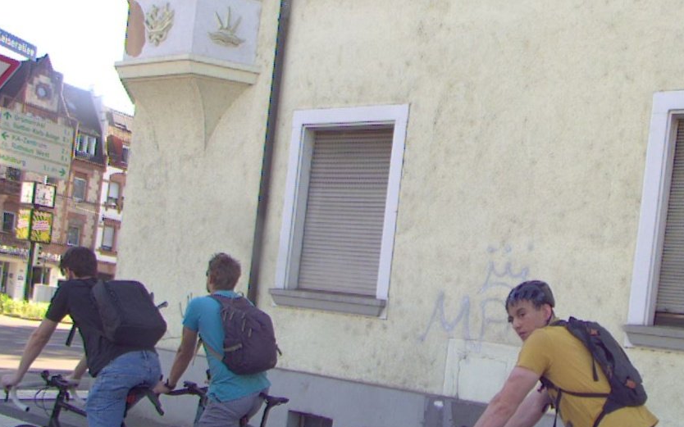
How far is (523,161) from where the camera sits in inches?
293

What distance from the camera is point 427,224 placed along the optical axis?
7.98m

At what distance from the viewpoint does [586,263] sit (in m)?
6.91

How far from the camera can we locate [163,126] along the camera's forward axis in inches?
414

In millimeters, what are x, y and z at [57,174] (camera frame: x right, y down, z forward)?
(-3833, -453, 11732)

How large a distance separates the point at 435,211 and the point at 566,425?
445cm

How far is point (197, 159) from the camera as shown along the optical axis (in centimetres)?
1013

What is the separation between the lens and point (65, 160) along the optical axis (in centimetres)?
1181

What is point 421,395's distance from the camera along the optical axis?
7.61 meters

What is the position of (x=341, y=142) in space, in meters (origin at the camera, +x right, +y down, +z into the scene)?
(0.02, -0.73, 9.05)

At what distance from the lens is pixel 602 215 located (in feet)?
22.6

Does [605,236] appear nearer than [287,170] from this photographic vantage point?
Yes

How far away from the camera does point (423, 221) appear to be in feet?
26.3

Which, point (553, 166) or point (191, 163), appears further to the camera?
point (191, 163)

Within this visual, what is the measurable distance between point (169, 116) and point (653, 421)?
26.2 ft

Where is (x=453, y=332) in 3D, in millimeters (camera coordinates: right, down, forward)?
(1065, 1080, 7579)

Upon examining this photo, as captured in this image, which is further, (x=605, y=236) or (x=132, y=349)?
(x=605, y=236)

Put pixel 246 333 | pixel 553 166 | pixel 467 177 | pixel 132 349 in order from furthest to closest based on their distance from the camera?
1. pixel 467 177
2. pixel 553 166
3. pixel 246 333
4. pixel 132 349

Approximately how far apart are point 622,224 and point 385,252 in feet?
8.02

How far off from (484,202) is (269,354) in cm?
332

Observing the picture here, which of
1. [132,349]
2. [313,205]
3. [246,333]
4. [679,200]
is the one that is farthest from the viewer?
[313,205]

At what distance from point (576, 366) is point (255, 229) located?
6.22m

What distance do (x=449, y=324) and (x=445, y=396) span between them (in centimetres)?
66
